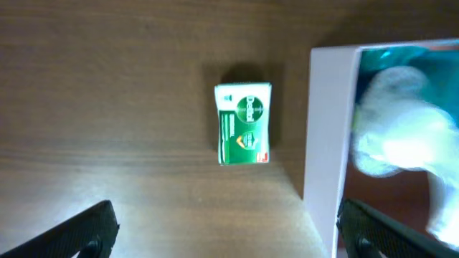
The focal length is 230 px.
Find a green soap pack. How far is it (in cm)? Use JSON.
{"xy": [242, 99], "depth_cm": 23.1}
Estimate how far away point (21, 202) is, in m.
0.304
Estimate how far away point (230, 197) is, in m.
0.300
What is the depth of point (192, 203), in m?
0.302
